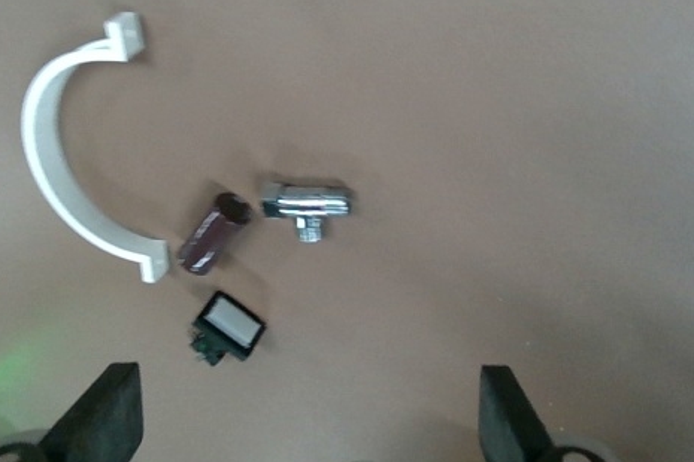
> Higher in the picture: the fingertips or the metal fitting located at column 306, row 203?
the metal fitting located at column 306, row 203
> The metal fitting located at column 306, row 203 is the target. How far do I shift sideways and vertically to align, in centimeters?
1.6 cm to the left, then 2.7 cm up
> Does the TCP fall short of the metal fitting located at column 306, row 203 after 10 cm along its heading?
yes
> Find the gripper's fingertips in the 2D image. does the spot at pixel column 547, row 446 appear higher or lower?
lower
